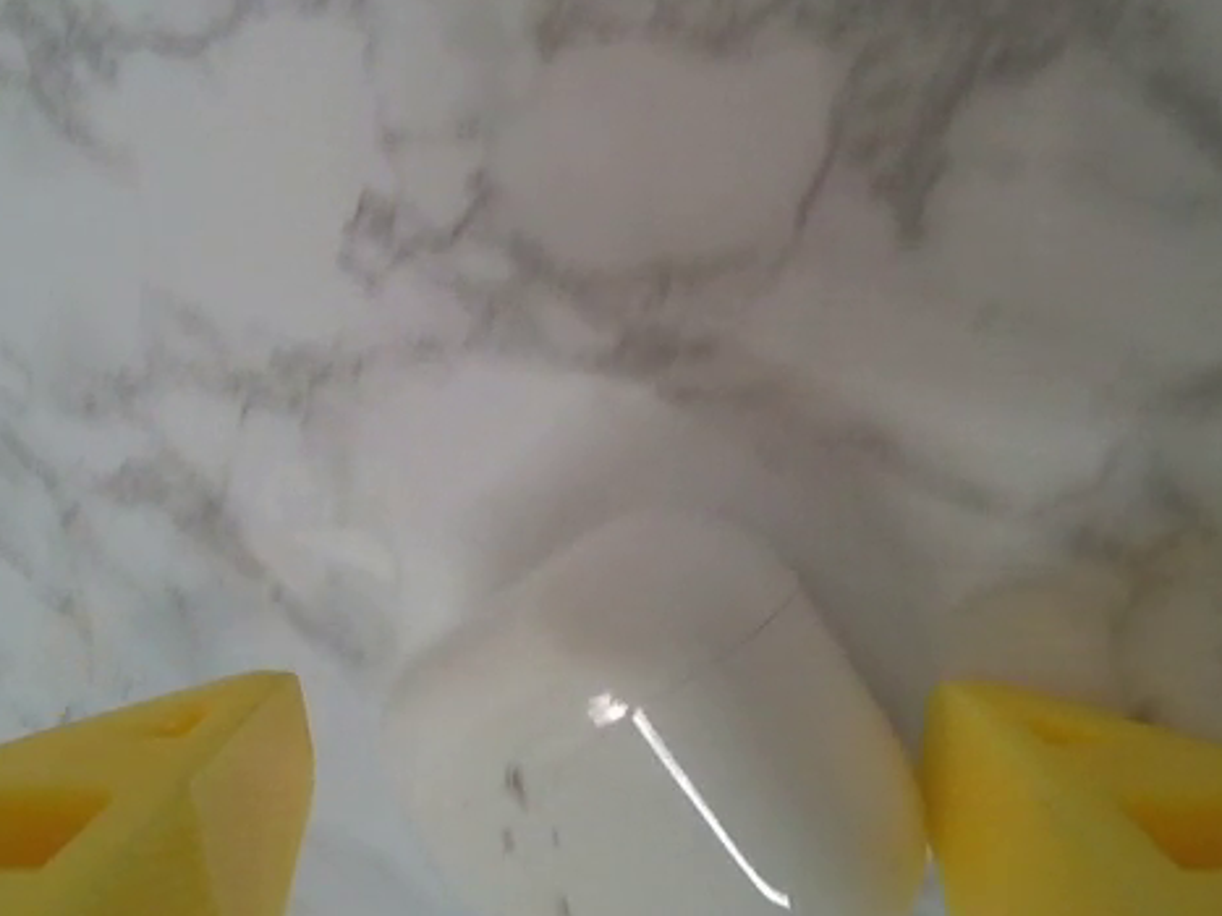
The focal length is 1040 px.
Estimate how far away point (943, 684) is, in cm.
8.8
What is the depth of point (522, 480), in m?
0.121
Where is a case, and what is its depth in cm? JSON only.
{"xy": [650, 765], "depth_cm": 8.6}
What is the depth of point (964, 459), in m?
0.090
